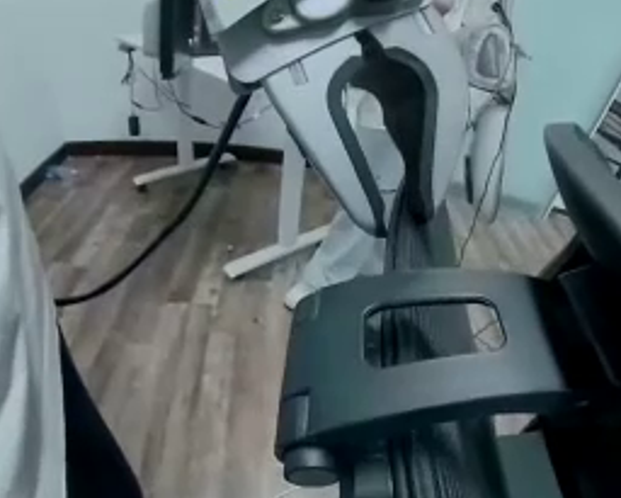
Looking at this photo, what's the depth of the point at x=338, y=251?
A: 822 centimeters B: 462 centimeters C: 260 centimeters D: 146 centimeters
D
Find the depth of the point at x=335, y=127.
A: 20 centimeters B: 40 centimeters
A
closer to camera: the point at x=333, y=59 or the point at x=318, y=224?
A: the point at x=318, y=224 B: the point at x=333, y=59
B
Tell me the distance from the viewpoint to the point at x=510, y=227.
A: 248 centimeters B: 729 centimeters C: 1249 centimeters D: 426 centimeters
A
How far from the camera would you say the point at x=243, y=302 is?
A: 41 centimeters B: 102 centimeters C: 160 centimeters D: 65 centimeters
C
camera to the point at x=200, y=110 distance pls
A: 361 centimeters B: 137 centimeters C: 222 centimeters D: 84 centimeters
C
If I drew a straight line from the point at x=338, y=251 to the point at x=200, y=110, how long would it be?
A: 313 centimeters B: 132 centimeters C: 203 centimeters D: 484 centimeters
B
